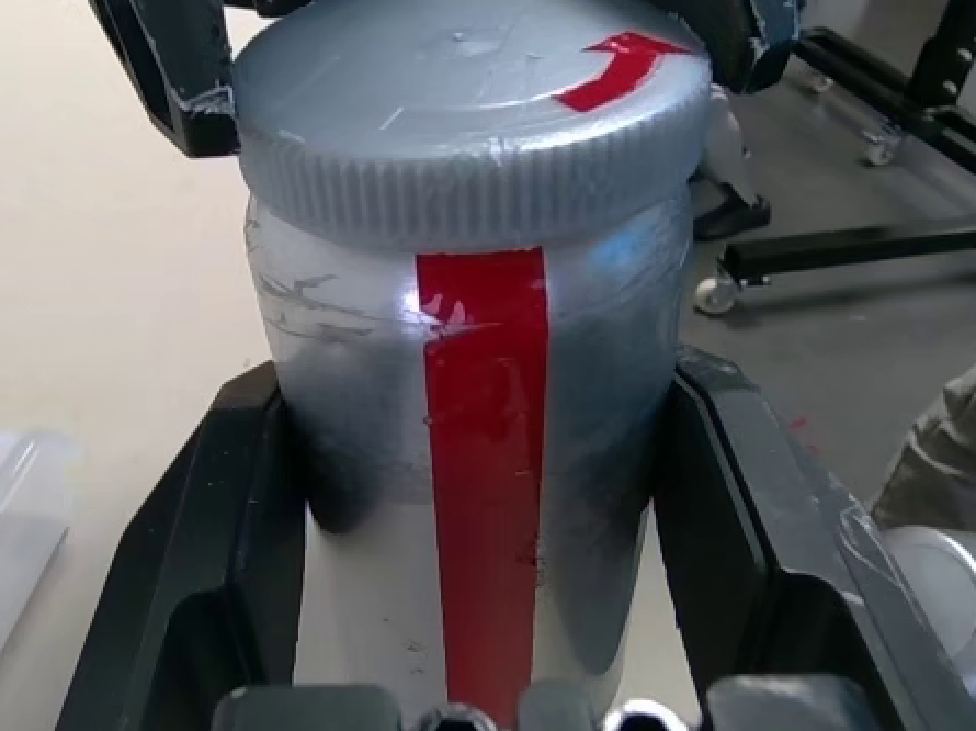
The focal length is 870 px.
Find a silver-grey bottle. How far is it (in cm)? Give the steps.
Location: (466, 451)
Endpoints: (265, 323), (671, 364)
Apparent size = √((671 − 265)² + (364 − 323)²) = 408 px
True size ≈ 4.5 cm
Depth = focal length × true size / apparent size = 870 × 4.5 / 408 = 9.6 cm
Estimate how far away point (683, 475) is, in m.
0.101
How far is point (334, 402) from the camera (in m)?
0.093
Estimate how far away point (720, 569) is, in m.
0.088
